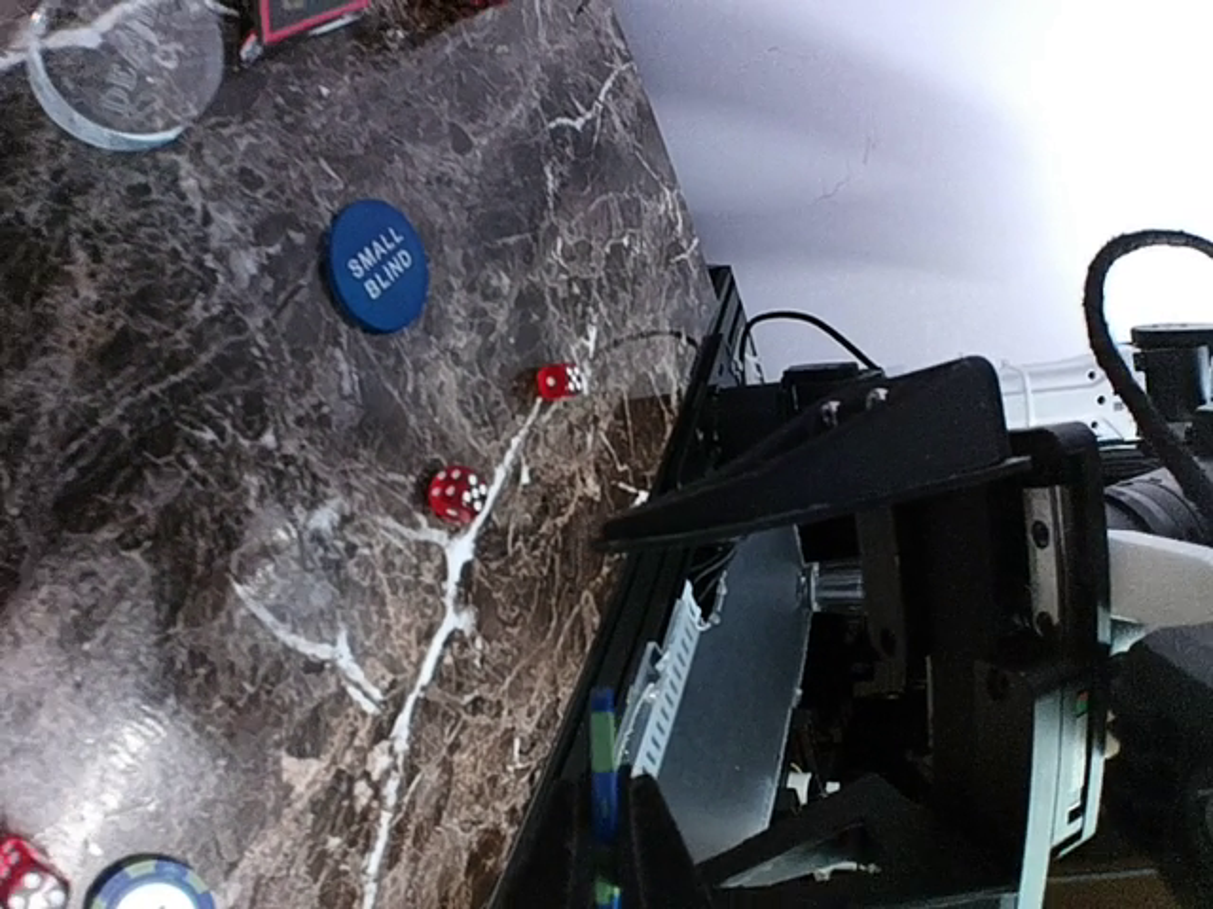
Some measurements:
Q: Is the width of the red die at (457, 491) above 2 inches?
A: No
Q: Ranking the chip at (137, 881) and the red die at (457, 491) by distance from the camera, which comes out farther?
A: Comparing the red die at (457, 491) and the chip at (137, 881), the more distant object is the red die.
